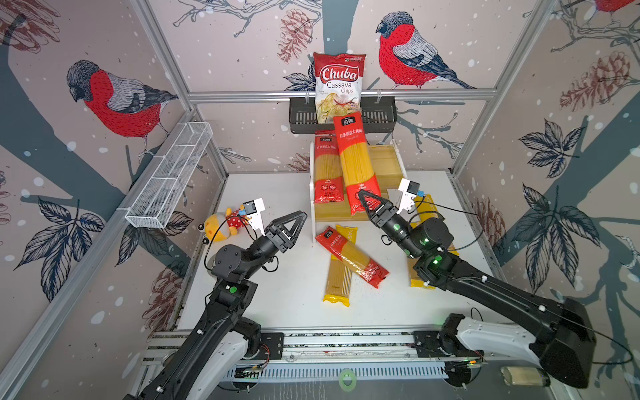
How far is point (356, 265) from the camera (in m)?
0.878
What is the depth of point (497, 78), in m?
0.916
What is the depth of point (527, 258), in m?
0.828
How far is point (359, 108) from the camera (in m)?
0.898
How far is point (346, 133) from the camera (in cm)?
67.1
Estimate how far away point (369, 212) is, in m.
0.599
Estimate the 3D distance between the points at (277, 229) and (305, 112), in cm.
58.1
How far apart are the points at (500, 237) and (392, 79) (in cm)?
75.4
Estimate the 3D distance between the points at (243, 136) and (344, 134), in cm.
62.5
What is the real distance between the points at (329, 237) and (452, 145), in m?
0.759
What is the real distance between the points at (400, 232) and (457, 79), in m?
0.719
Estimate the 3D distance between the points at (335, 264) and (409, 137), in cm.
67.7
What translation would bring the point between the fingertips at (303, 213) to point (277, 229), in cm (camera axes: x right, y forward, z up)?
-5.0, -7.3, -2.9
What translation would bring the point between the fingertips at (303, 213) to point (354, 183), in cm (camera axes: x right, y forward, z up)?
13.2, 1.1, 7.9
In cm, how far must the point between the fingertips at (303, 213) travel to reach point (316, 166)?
19.4
